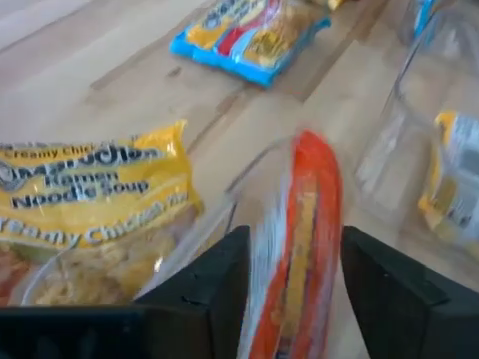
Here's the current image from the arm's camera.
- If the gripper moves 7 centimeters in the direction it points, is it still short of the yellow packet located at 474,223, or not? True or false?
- true
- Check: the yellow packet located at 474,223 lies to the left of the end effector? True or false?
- false
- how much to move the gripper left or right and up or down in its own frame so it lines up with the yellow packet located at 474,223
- 15.1 centimeters right and 6.0 centimeters down
